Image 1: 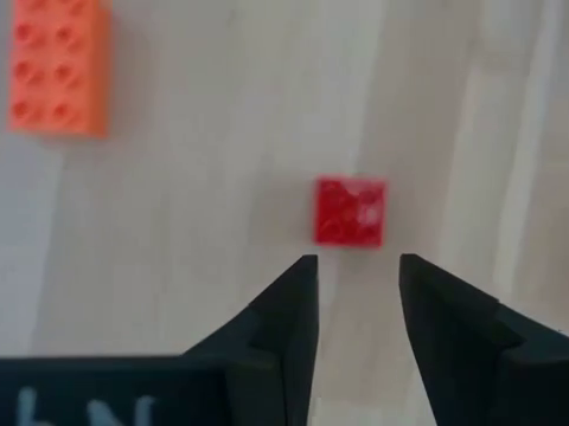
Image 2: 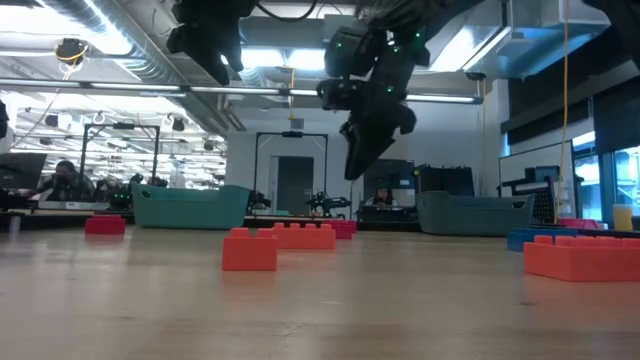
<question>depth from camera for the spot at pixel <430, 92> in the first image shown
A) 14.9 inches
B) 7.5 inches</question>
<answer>B) 7.5 inches</answer>
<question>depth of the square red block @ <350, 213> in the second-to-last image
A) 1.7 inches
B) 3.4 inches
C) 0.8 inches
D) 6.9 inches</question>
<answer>D) 6.9 inches</answer>
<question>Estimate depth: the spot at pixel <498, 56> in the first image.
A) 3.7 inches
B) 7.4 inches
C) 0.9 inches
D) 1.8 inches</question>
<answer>B) 7.4 inches</answer>
